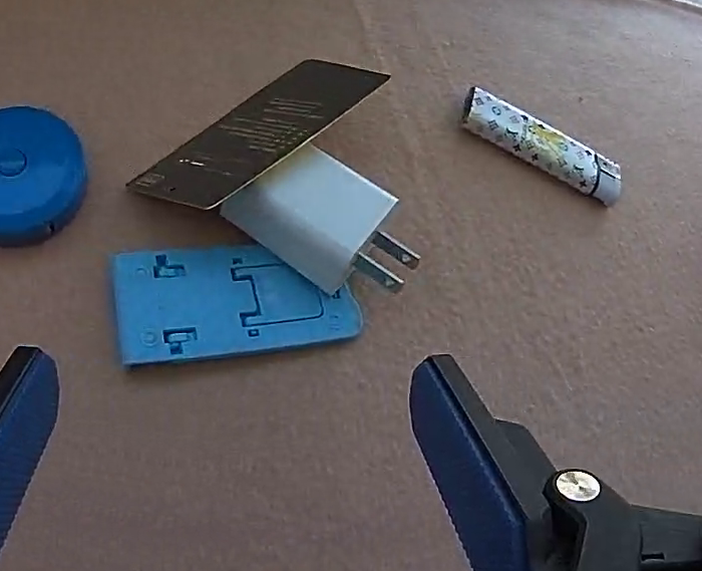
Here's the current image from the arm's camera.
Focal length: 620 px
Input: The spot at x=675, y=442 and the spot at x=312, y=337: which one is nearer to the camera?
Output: the spot at x=312, y=337
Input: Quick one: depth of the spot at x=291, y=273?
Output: 19.8 centimetres
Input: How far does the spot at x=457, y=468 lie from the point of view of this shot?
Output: 9.7 centimetres
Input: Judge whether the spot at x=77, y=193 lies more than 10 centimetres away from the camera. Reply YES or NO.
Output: YES
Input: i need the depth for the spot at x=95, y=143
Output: 19.9 centimetres
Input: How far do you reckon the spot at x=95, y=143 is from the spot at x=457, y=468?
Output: 16.8 centimetres
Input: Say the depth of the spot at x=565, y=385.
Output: 22.0 centimetres
